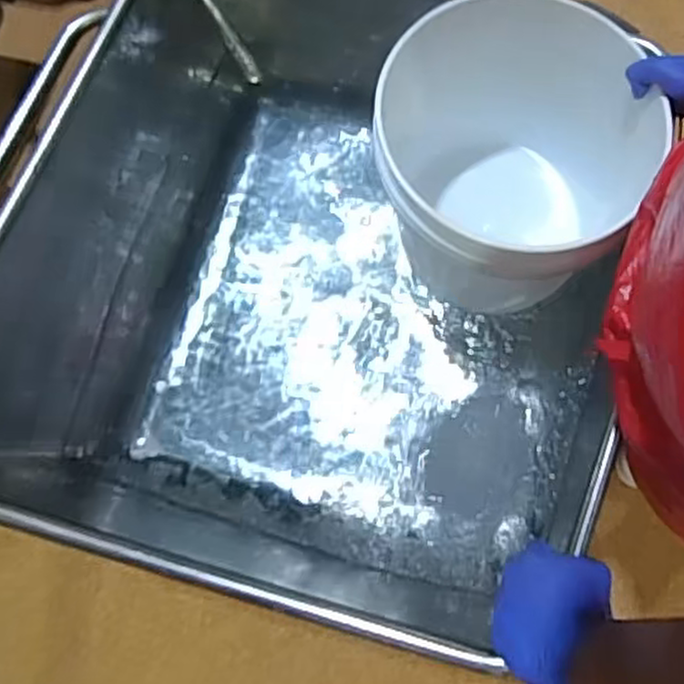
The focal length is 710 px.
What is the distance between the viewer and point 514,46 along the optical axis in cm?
72.5

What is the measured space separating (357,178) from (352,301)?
21.4cm

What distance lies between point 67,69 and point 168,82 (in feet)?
0.967

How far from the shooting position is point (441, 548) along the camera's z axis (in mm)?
939

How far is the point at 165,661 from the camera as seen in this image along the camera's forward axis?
144.5cm

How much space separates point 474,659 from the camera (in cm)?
68.5

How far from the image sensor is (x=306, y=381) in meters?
1.186

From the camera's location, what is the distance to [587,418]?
35.98 inches

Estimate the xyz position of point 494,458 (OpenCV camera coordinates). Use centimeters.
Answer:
(20.3, 14.1, 94.8)

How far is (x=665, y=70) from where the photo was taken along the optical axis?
2.021 feet

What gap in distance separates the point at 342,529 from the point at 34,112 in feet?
2.054

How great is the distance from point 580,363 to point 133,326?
25.67 inches

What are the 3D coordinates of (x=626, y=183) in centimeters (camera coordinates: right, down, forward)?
(32.0, -17.4, 73.9)

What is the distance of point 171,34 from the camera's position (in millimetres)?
1159

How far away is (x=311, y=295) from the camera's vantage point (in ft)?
4.019

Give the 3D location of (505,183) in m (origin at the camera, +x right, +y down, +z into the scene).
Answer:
(0.223, -0.214, 0.926)

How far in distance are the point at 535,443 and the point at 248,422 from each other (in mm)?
436
